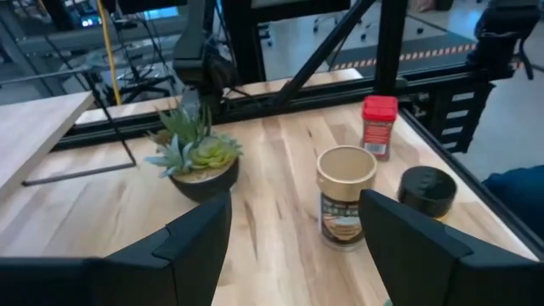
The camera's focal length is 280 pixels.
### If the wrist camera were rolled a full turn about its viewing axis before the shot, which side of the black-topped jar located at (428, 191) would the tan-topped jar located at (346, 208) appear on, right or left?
left

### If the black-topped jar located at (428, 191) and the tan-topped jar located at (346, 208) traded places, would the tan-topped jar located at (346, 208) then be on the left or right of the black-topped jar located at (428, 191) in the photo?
right

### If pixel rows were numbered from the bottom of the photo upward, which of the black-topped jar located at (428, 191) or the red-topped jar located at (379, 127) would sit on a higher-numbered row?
the red-topped jar

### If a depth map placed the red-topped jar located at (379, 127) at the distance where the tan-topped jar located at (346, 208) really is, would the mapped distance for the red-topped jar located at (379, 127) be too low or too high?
too low

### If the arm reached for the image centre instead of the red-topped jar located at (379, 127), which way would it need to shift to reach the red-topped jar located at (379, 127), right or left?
right

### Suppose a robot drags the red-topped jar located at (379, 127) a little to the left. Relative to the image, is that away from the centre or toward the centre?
toward the centre

